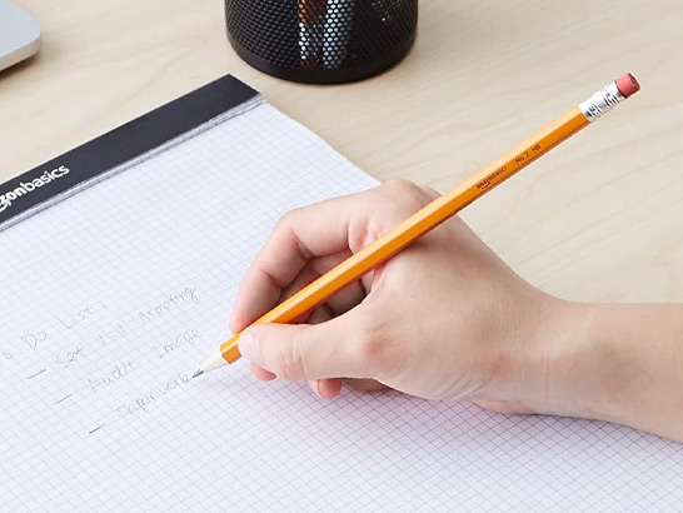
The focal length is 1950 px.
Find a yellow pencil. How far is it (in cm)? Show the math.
Location: (434, 213)
Edge pixels: (194, 374), (633, 78)
Size in the image = sqrt((633 - 194)**2 + (374 - 78)**2) = 529 px
Physical size ~ 17.5 cm
Depth = focal length * physical size / size in the image = 1950 * 17.5 / 529 = 64.5 cm
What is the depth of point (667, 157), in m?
0.767
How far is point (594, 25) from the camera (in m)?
0.836
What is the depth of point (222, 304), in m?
0.702
